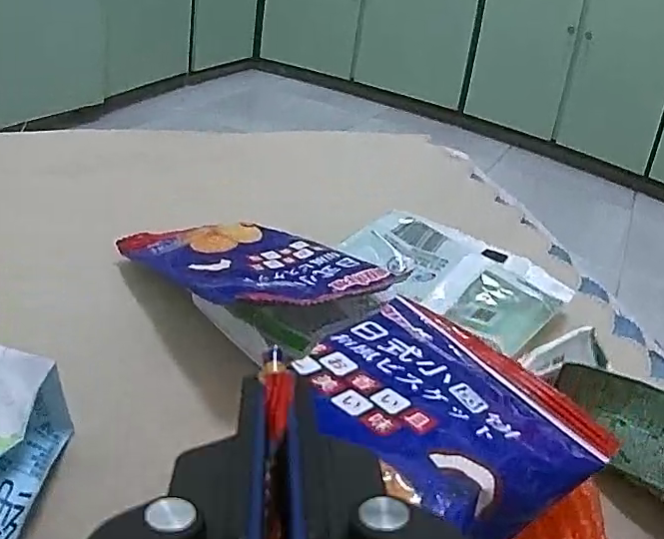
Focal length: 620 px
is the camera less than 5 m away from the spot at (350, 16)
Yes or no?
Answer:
yes
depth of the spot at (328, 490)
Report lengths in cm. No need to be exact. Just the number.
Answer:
9
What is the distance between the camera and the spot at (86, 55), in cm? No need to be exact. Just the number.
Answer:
176
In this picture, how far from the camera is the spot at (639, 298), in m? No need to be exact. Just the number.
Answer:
1.39
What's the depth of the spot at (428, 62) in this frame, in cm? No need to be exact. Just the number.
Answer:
223
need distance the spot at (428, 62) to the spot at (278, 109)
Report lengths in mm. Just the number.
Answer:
607
